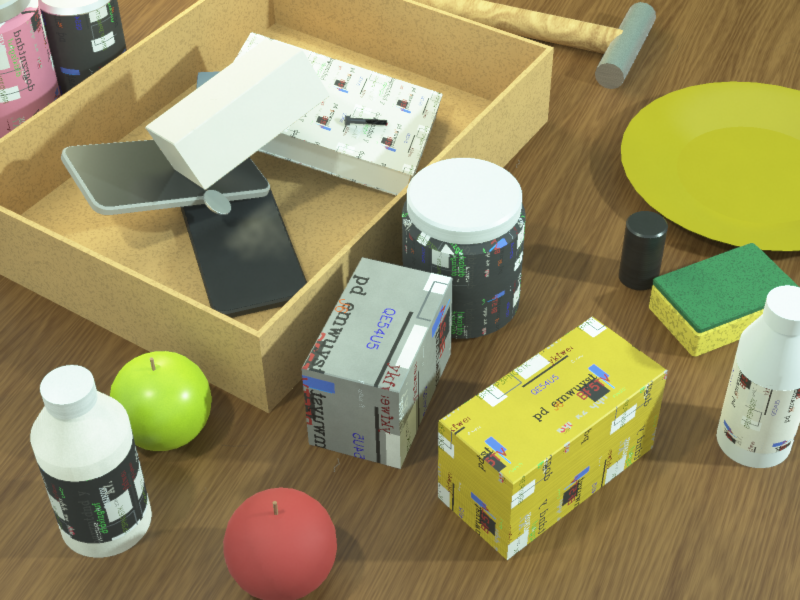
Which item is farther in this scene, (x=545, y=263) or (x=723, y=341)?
(x=545, y=263)

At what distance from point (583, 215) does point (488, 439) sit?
1.048ft

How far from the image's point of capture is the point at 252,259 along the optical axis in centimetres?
97.5

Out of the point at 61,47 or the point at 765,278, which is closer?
the point at 765,278

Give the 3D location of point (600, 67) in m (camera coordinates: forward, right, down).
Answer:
(1.139, 0.179, -0.208)

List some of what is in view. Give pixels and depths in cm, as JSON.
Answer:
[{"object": "bottle", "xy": [765, 385], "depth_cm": 78.6}]

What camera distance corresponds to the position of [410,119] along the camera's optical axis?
1.065 meters

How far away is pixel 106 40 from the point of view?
3.473ft

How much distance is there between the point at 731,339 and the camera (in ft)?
3.003

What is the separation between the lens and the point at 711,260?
3.080ft

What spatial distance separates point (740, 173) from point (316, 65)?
1.205 ft

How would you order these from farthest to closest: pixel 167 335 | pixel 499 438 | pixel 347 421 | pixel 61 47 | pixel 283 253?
1. pixel 61 47
2. pixel 283 253
3. pixel 167 335
4. pixel 347 421
5. pixel 499 438

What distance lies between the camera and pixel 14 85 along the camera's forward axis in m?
1.021

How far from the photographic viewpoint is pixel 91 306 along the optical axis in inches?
36.63

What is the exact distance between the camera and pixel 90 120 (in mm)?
1057

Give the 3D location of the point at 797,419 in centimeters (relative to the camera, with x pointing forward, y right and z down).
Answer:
(81.5, 25.4, 7.6)

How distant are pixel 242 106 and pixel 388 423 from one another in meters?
0.272

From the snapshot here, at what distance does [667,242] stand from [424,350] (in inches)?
10.58
